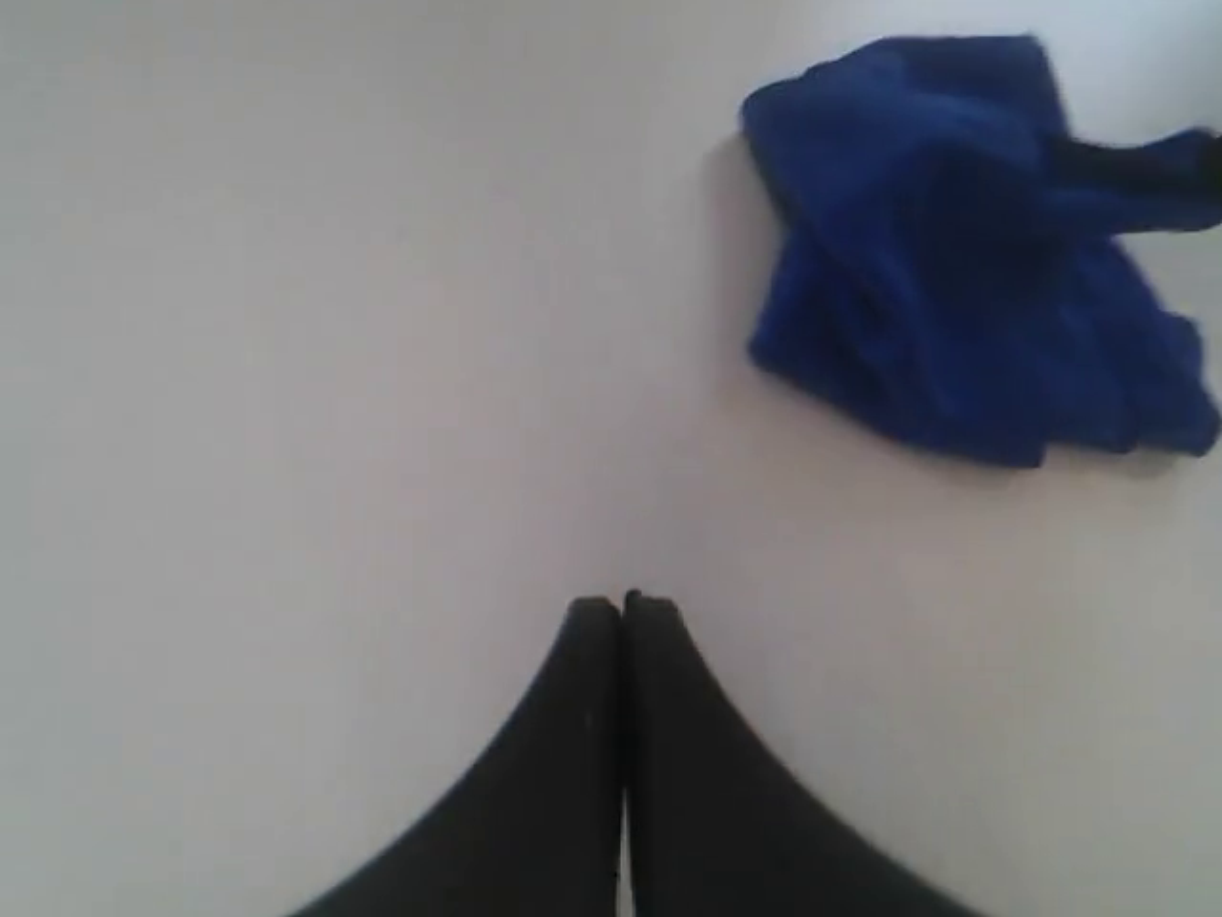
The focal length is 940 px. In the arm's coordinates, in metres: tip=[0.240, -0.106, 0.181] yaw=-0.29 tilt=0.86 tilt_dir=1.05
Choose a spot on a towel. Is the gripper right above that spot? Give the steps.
Towel: pixel (974, 251)
Going straight down, the gripper lands at: (450, 799)
Offset right in the picture ≈ 0.206 m
Offset up in the picture ≈ 0.226 m
Picture right, in the arm's axes = (cos(yaw), sin(yaw)) = (cos(-0.29), sin(-0.29)) = (0.958, -0.286)
Picture up, in the arm's axes = (-sin(yaw), cos(yaw)) = (0.286, 0.958)
Move = offset right × picture right + offset up × picture up = 0.206 × (0.958, -0.286) + 0.226 × (0.286, 0.958) = (0.262, 0.158) m
Target = tip + move = (0.240, -0.106) + (0.262, 0.158) = (0.502, 0.052) m
Length of the move = √(0.262² + 0.158²) = 0.306 m
Lined up (within 0.02 m)? 0.306 ≥ 0.02, so no
